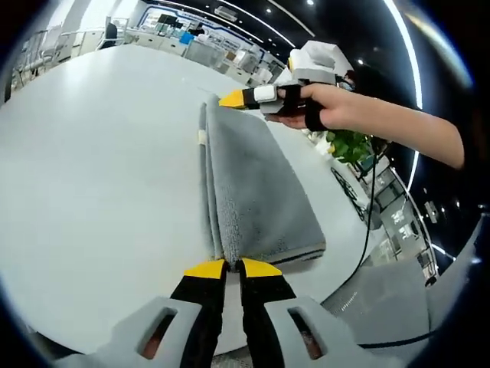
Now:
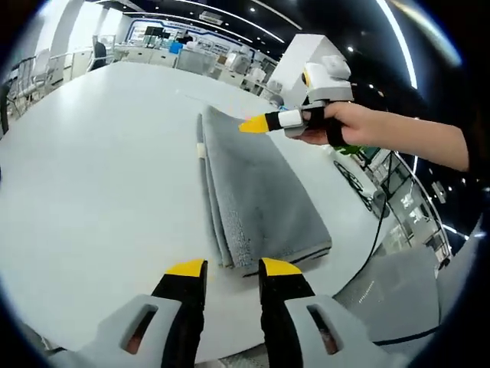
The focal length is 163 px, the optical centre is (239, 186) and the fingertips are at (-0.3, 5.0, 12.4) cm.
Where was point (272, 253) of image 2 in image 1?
[265, 249]
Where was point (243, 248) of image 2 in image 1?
[237, 243]
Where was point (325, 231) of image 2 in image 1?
[319, 232]
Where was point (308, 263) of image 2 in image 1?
[299, 264]
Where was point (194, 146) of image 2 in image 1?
[195, 132]
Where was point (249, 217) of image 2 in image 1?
[246, 211]
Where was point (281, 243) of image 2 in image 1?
[275, 240]
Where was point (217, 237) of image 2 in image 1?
[212, 228]
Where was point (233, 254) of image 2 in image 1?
[225, 247]
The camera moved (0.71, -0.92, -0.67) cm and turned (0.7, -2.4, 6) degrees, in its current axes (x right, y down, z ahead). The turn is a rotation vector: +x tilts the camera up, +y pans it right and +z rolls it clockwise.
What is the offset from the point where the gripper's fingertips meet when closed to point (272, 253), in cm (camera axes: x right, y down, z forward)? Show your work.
Match in image 1: (265, 249)
Lens distortion: small
Without the rotation = (265, 249) rotated by (-0.7, 2.4, -6) degrees = (279, 248)
Shift in x = 279 - 272 = 7 px, too small to triangulate
Depth by eye ≈ 15.4 cm
Right of the camera ≈ 3.3 cm
Down from the camera ≈ 6.7 cm
From the fingertips = (right, down, depth) - fingertips = (3.3, 6.7, 15.4) - (-0.3, 5.0, 12.4) = (3.6, 1.7, 3.0) cm
Would the fingertips close on that exact spot? no
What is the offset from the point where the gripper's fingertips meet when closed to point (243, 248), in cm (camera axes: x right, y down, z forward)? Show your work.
Match in image 1: (237, 243)
Lens distortion: small
Without the rotation = (237, 243) rotated by (-0.7, 2.4, -6) degrees = (250, 245)
Shift in x = 250 - 243 = 7 px, too small to triangulate
Depth by eye ≈ 14.5 cm
Right of the camera ≈ 0.4 cm
Down from the camera ≈ 5.8 cm
From the fingertips = (right, down, depth) - fingertips = (0.4, 5.8, 14.5) - (-0.3, 5.0, 12.4) = (0.7, 0.8, 2.1) cm
Would the fingertips close on that exact spot? no
